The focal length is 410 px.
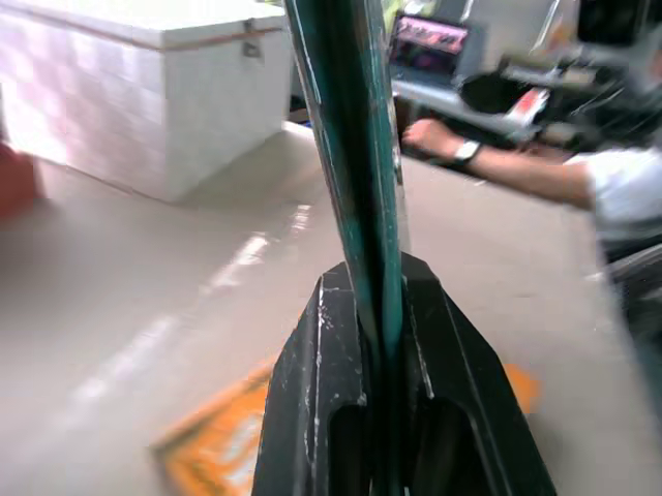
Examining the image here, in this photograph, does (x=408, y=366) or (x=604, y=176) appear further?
(x=604, y=176)

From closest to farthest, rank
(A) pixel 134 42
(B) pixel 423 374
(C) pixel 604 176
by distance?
(B) pixel 423 374, (A) pixel 134 42, (C) pixel 604 176

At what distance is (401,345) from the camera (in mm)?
65

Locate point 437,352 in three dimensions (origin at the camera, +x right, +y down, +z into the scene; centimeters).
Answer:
(1.6, 1.5, 6.1)

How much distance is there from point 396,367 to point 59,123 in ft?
1.765

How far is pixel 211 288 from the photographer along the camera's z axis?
341mm

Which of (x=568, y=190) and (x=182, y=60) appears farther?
(x=568, y=190)

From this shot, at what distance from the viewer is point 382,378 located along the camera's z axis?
0.217 ft

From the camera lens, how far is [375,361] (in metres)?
0.066

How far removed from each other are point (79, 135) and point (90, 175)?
45 millimetres

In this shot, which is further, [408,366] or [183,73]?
[183,73]

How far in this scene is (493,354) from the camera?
0.061 meters

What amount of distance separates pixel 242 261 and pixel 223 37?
10.30 inches

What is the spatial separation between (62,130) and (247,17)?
255 mm

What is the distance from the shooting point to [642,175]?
0.728m

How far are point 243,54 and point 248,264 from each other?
11.18 inches

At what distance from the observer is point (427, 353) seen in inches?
2.38

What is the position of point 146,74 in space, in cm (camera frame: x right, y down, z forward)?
(-18.5, -17.6, 40.5)

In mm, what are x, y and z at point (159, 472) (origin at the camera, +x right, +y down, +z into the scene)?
(-90, 117, 211)

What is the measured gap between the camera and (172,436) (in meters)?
0.222

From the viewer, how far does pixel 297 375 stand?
6.0cm

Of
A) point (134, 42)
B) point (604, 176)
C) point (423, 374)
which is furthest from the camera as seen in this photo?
point (604, 176)

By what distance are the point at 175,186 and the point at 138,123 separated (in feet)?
0.246
